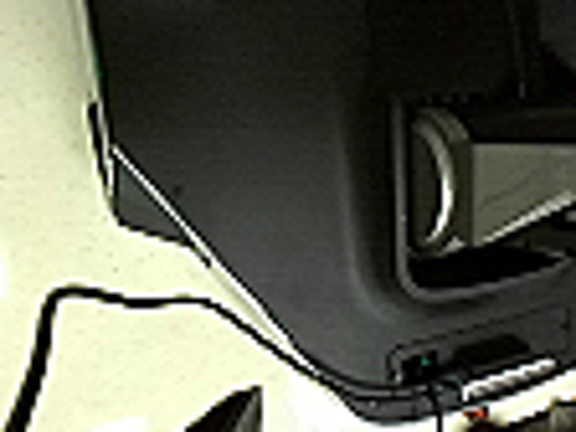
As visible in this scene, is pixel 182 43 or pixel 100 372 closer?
pixel 182 43

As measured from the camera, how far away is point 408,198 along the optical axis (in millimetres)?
388

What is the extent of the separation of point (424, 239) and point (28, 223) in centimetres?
54.1

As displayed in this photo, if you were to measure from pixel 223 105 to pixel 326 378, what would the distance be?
258mm

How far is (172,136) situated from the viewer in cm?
38.3

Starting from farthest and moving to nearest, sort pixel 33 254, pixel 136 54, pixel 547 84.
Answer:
pixel 33 254
pixel 547 84
pixel 136 54

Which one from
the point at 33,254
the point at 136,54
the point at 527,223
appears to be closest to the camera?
the point at 527,223

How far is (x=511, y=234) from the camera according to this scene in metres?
0.312

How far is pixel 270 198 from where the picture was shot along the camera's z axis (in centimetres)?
39.8

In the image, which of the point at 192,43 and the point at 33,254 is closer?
the point at 192,43

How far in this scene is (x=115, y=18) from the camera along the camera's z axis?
0.372m

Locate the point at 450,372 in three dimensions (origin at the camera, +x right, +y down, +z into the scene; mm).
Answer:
(161, 156, 452)

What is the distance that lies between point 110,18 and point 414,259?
1.053ft

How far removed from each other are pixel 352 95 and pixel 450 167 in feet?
0.381

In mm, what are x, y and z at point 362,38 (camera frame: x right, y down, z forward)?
(67, -158, 409)

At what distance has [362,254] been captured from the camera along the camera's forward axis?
412 millimetres

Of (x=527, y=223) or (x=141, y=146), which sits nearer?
(x=527, y=223)

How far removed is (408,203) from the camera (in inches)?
15.29

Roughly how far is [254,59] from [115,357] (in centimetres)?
52.2

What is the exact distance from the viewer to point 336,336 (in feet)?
1.384

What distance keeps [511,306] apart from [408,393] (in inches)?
5.57

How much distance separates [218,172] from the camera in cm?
39.0

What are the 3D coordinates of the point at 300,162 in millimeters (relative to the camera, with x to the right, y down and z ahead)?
(12, -47, 402)
